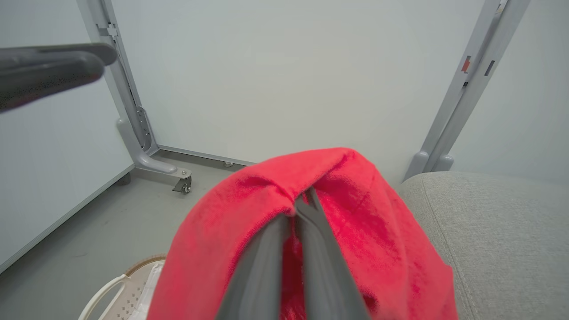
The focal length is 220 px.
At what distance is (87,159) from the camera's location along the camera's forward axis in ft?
1.95

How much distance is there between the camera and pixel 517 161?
1.896 feet

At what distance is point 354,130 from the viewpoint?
0.65 m

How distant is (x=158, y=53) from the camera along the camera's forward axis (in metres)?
0.65

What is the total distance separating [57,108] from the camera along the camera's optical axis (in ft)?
1.65

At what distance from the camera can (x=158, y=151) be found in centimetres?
96.4

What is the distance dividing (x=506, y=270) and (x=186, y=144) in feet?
2.91

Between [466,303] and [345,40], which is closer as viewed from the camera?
[466,303]

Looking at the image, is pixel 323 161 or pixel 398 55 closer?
pixel 323 161

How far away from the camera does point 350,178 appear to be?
0.11 meters

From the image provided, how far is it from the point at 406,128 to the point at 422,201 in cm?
32.6

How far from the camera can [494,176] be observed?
0.37 m

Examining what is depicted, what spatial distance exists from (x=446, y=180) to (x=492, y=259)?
0.510 feet

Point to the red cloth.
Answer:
[364,222]

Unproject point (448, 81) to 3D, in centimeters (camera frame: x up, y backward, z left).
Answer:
(19.1, -52.4, -40.3)

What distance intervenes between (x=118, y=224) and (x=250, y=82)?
0.59m

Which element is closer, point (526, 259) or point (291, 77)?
point (526, 259)

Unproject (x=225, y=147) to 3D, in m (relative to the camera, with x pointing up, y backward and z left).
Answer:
(0.042, -0.795, 0.216)
